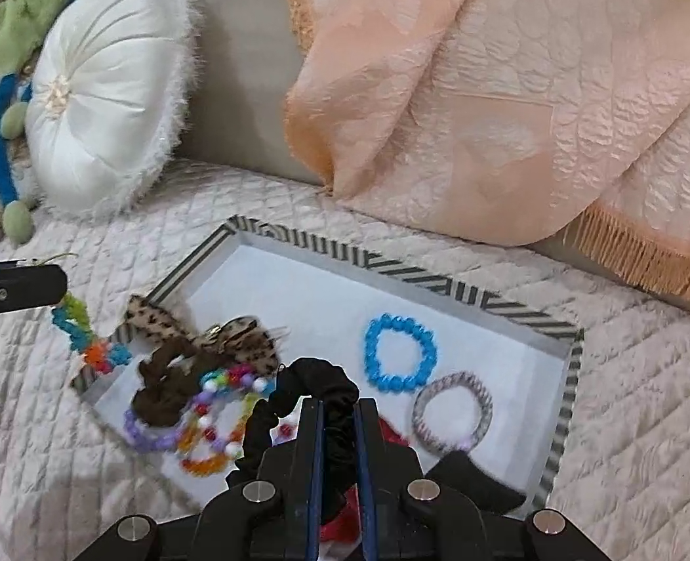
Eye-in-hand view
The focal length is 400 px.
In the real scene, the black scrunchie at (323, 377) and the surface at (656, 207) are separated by 0.300 m, point to point.
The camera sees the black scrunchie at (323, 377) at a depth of 0.130 m.
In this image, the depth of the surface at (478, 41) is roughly 0.291 m.
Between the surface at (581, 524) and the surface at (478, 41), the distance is 0.374 m.
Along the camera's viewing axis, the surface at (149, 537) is 0.059 m out.
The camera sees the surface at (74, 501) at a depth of 0.222 m.
